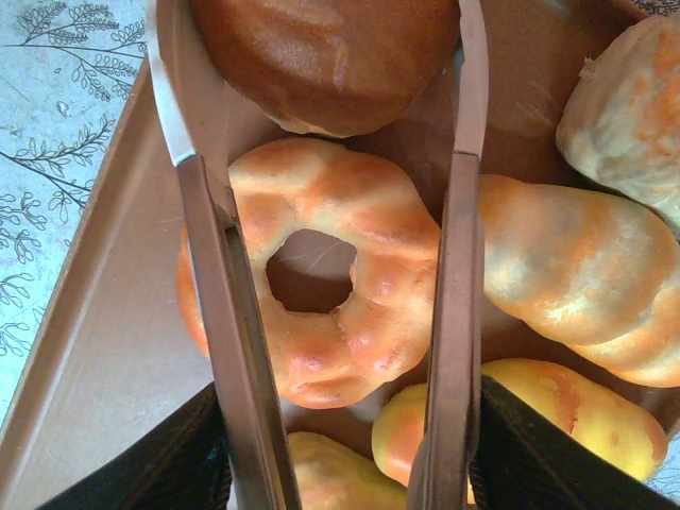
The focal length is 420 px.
Prompt: If a detector's box for the darker round roll landed squarely on the twisted croissant, is the box displaced to the right or left of where it belongs?
Response: right

Prompt: From the camera's view, which way, left or right, would the twisted croissant need to slide to meet the gripper?
Response: left

Prompt: Which has less clearance from the photo's bottom edge, the twisted croissant or the darker round roll?
Response: the twisted croissant

